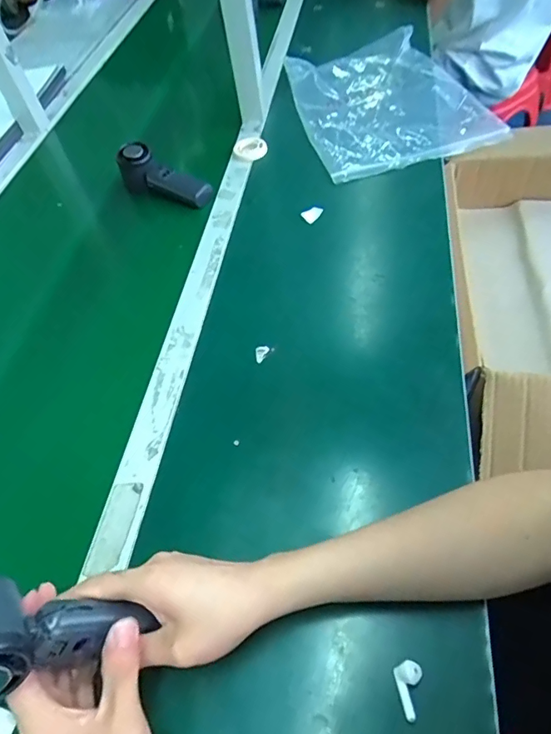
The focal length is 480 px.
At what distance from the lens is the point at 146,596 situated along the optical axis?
1.110 feet

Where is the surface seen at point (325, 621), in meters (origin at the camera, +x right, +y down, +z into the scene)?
(0.040, 0.202, 0.384)

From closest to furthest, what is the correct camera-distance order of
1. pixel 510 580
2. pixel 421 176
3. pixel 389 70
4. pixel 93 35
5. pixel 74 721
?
pixel 74 721 < pixel 510 580 < pixel 421 176 < pixel 389 70 < pixel 93 35

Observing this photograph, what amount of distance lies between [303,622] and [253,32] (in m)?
0.798

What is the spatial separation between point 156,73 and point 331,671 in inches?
72.33

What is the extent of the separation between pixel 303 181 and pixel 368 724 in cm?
68.6

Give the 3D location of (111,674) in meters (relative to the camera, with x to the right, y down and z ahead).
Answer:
(-0.104, 0.195, 0.307)

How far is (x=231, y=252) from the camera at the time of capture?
2.203ft

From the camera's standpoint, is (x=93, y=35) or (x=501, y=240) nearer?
(x=501, y=240)

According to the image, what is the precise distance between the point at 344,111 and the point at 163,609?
79.9cm

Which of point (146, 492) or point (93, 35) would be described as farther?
point (93, 35)

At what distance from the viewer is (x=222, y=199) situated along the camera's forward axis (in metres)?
0.732

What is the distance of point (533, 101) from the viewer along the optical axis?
152.3cm

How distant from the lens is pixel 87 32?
115.6 cm

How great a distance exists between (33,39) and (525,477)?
145.4cm

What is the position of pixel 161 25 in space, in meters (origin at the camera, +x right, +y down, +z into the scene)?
(-0.368, -1.100, 1.560)

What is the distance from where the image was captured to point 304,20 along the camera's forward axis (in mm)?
1203

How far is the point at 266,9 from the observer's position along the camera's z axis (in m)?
1.137

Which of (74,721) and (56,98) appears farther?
(56,98)

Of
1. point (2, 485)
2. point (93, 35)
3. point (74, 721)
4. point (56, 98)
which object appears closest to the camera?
point (74, 721)

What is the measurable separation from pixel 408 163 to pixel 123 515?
61.0 cm

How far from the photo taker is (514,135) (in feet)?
2.525

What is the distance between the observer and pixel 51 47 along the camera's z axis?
45.42 inches
